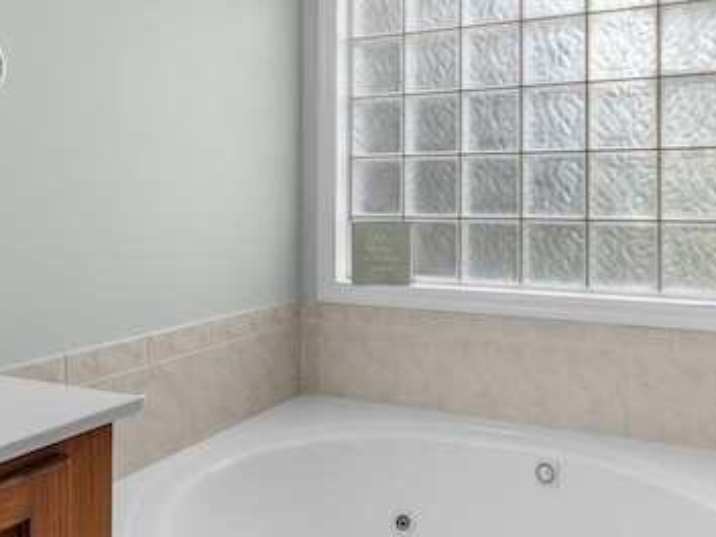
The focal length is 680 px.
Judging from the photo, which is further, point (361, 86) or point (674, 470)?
point (361, 86)

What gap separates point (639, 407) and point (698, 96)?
84cm

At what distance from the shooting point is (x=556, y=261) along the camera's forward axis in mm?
1890

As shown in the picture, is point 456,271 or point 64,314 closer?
point 64,314

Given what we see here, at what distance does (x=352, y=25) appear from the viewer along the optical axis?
86.2 inches

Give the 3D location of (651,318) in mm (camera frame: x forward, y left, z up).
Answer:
(1688, -764, -132)

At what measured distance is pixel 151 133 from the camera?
1.73 meters

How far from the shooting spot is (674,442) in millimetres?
1699

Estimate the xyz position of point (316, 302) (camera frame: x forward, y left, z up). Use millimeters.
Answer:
(2235, 121, -103)

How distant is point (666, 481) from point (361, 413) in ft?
2.95

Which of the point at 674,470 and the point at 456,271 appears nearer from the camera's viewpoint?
the point at 674,470

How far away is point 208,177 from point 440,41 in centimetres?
80

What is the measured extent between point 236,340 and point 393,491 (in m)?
0.61

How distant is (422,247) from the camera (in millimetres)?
2111

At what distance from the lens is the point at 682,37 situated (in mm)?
1653

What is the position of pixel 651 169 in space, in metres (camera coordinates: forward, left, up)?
(1.72, -0.79, 0.26)

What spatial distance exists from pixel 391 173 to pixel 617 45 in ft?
2.58

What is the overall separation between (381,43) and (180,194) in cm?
81

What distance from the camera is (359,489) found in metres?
1.96

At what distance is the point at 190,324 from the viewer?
1872mm

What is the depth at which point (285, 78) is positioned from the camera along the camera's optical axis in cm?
214
